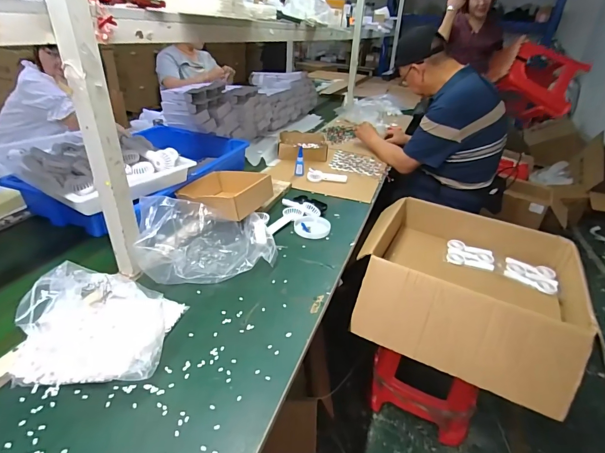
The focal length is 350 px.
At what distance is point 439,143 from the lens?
1.346 m

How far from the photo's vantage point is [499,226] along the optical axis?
1.261 m

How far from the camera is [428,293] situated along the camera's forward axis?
87.8 cm

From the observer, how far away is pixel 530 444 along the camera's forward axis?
1239 mm

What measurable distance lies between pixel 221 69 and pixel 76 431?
229.7 centimetres

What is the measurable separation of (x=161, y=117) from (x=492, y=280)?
1.398 metres

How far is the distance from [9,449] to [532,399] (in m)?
0.965

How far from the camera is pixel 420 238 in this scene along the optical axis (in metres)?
1.235

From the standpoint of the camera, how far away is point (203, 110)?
1394 mm

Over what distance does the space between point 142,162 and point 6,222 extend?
40.5cm

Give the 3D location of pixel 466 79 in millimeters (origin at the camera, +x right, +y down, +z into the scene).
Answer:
(615, -550, 1296)

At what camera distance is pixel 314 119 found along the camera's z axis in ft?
7.157

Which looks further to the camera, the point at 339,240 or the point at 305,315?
the point at 339,240

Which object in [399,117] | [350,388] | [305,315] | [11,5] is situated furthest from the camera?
[399,117]

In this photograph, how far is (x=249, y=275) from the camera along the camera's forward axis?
2.623 feet

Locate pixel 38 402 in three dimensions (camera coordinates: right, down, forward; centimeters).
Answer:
(-38.3, 25.7, 52.5)

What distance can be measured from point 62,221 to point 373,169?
1.057 metres

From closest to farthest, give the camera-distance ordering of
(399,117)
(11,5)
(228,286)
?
(11,5)
(228,286)
(399,117)

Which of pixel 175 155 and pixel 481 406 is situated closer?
pixel 175 155

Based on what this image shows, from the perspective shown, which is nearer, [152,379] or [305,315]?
[152,379]

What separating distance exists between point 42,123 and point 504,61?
2.498 metres

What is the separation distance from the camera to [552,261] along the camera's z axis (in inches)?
44.98

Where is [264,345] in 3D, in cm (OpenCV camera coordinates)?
(-6.7, 21.2, 62.9)
